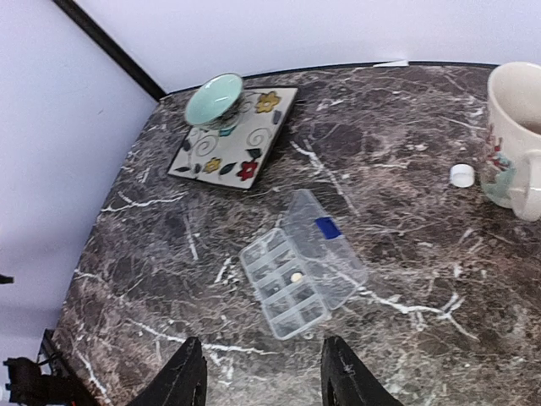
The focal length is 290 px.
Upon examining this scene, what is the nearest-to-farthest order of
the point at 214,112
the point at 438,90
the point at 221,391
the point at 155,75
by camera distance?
the point at 221,391 → the point at 438,90 → the point at 214,112 → the point at 155,75

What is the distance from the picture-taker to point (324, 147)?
40.3 cm

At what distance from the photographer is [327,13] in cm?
40.4

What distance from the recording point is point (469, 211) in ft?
0.883

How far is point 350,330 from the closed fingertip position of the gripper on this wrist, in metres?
0.223

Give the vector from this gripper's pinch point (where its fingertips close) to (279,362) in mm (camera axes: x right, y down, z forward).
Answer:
(19, 129, 202)

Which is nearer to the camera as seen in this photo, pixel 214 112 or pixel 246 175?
pixel 246 175

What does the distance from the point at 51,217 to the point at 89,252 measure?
13.1 centimetres

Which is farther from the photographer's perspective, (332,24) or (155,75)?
(155,75)

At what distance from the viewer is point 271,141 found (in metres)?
0.427

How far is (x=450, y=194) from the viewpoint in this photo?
0.947ft

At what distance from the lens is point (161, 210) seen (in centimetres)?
51.0

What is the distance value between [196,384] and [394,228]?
0.932 feet

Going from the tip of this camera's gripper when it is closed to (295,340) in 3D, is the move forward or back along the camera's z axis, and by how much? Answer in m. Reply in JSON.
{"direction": "forward", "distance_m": 0.207}

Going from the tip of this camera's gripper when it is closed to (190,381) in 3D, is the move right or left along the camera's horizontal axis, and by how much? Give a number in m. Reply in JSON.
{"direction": "left", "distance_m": 0.023}

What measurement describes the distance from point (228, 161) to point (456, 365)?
0.423m

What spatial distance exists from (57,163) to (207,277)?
1.584ft

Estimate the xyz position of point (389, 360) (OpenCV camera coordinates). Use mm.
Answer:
(128, 159, 245)

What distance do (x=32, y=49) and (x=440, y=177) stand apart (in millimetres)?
826

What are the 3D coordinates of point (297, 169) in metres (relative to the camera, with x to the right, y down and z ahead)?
(0.049, -0.048, 0.408)

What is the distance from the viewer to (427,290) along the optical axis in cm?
25.9

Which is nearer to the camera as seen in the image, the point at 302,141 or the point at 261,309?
the point at 261,309

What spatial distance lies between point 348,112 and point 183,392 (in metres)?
0.423

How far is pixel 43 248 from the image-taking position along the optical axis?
545 millimetres

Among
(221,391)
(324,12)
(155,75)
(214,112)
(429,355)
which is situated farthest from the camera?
(155,75)

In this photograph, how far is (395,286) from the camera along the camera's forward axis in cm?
27.8

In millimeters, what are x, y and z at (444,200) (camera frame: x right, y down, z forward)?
(210, -3, 289)
